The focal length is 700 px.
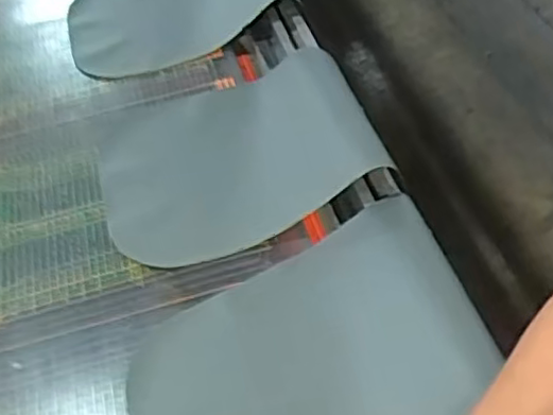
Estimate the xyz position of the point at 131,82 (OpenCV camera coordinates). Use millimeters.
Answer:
(-237, -204, 1155)

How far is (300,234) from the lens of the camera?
33.81 inches

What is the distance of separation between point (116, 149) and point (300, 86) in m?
0.292

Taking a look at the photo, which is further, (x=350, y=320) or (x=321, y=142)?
(x=321, y=142)

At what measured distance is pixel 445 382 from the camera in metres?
0.693

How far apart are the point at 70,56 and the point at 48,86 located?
0.268 feet

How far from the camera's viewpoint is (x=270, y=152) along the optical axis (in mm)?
1036

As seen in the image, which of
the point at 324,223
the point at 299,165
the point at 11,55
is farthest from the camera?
the point at 11,55

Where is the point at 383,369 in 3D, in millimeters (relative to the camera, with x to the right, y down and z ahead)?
(109, 166, 709)

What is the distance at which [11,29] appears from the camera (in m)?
1.398

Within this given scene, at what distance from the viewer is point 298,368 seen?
0.720 metres

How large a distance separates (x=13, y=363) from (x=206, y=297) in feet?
0.745

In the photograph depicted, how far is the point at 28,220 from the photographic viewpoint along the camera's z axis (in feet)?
3.137

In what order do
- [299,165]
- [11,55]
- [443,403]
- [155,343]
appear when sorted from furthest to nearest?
1. [11,55]
2. [299,165]
3. [155,343]
4. [443,403]

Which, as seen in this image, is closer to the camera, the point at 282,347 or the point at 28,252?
the point at 282,347

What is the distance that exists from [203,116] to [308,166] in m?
0.178

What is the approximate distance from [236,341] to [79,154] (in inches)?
17.38

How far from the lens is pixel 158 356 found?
0.761 metres

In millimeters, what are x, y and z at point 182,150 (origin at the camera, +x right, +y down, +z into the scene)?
(-138, -83, 1032)

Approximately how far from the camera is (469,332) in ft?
2.322

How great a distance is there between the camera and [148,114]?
1.083 meters

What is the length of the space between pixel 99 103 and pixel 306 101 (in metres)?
0.334
